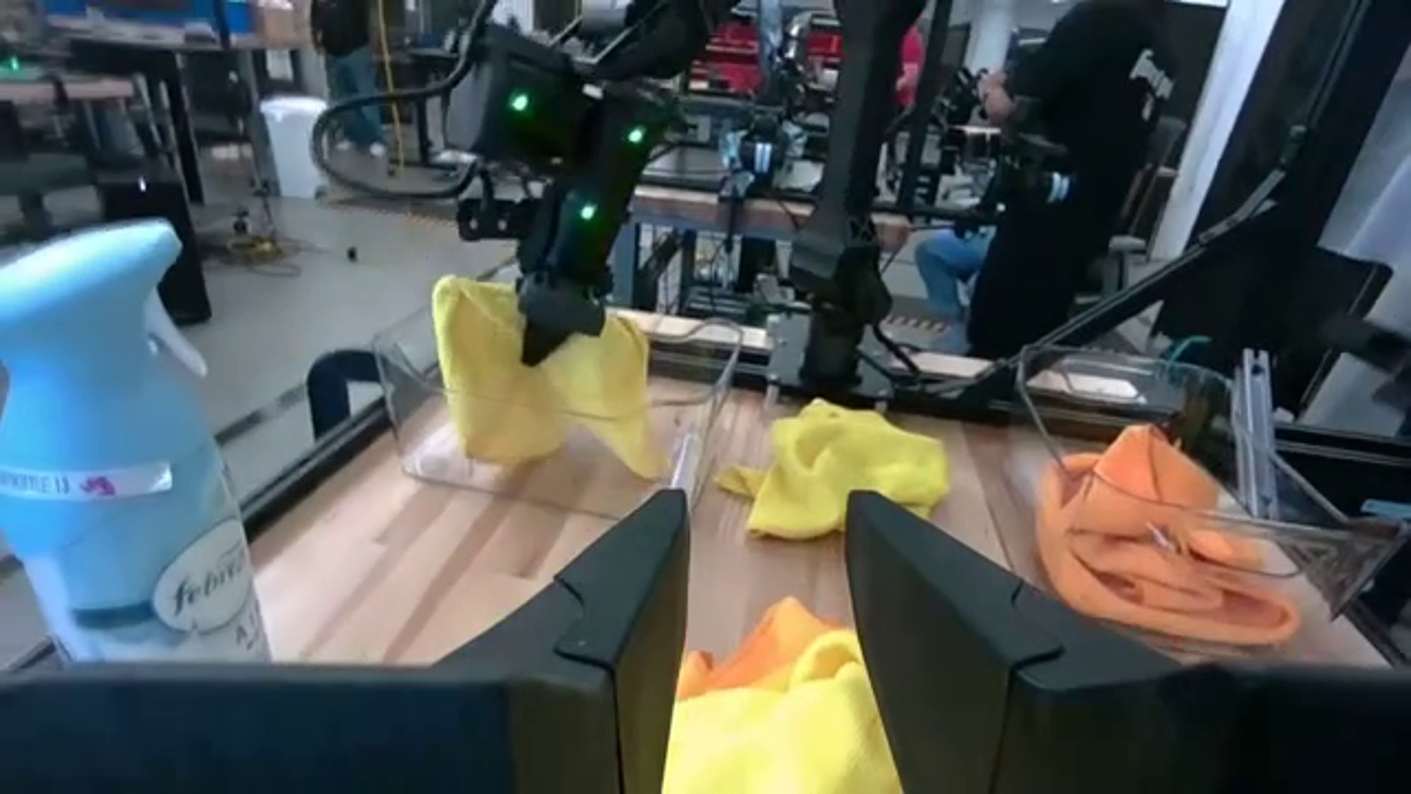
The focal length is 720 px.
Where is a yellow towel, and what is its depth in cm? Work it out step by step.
Pixel: (845, 453)
Edges: (722, 485), (941, 445)
Size in pixels = √((941 - 722)² + (485 - 445)²) = 223 px
Actual size ≈ 17.7 cm
Distance = focal length × actual size / size in pixels = 720 × 17.7 / 223 = 57.1 cm
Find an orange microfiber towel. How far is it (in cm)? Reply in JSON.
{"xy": [1149, 572], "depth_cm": 45.3}
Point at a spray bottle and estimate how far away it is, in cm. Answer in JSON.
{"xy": [120, 514], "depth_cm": 21.7}
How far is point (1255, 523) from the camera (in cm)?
38.3
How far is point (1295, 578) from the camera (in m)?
0.423
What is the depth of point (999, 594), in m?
0.071
